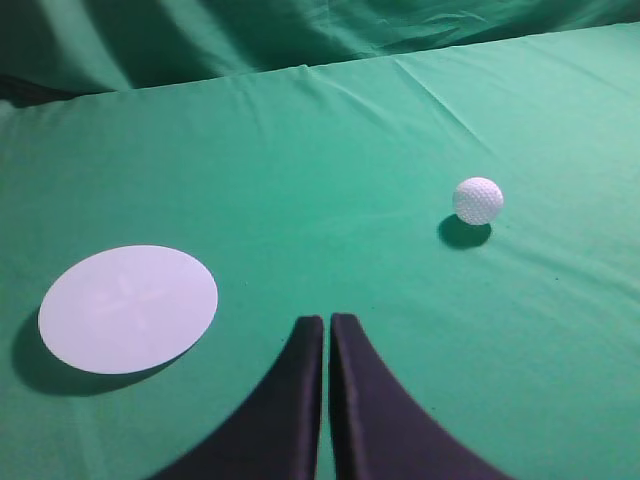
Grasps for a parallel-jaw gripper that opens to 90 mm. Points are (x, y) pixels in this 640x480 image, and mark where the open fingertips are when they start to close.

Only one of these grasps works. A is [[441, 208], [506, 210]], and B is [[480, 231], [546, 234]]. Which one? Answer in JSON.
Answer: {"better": "A", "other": "slips"}

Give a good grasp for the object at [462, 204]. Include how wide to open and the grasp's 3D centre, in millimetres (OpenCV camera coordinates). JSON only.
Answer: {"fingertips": [[440, 215], [510, 219]], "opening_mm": 56, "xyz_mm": [130, -5, 412]}

